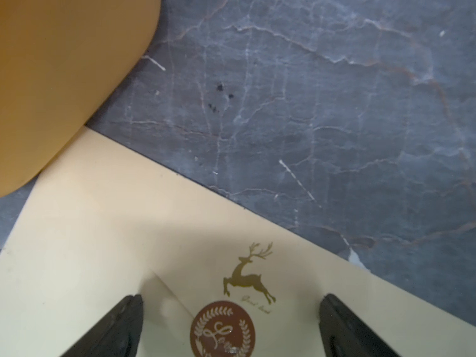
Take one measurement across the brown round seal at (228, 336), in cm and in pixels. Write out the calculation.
True size ≈ 3.0 cm
Opposite edges: (190, 336), (254, 336)
Size in the image = 254 − 190 = 64 px
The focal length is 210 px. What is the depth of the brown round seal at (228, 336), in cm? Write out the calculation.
Distance from the camera = focal length × true size / size in the image = 210 × 3.0 / 64 = 9.8 cm
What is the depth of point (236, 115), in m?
0.103
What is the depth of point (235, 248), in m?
0.100
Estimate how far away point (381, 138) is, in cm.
10.2
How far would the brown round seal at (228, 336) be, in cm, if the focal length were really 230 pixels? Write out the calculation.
Distance from the camera = focal length × true size / size in the image = 230 × 3.0 / 64 = 10.8 cm
